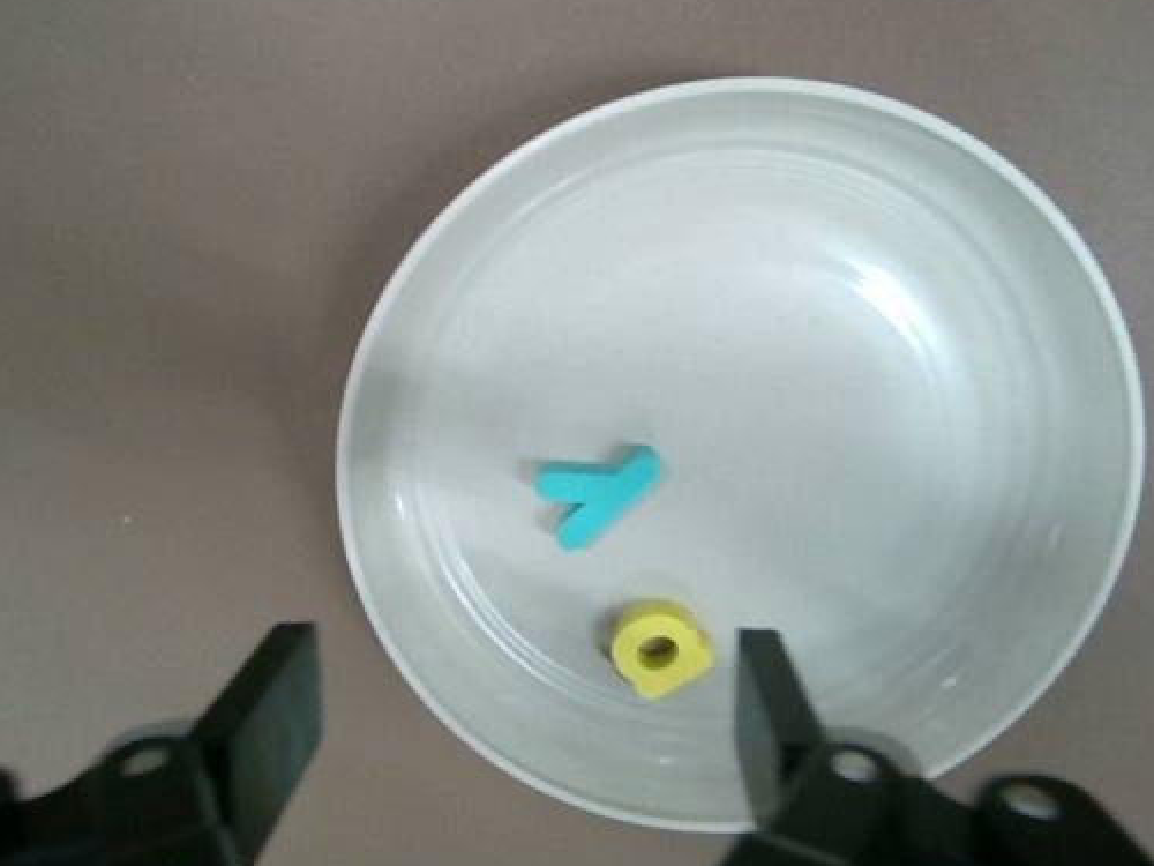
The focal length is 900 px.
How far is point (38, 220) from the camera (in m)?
0.23
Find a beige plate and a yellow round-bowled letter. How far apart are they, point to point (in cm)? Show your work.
Beige plate: at (887, 382), depth ≈ 23.5 cm
Yellow round-bowled letter: at (658, 650), depth ≈ 25.4 cm
Gap in the image plane ≈ 9.7 cm
Depth gap = 25.4 - 23.5 = 1.9 cm
Distance = sqrt(gap in the image plane^2 + depth gap^2) = sqrt(9.7^2 + 1.9^2) = 9.9 cm
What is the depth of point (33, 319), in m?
0.24
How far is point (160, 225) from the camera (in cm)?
23.1
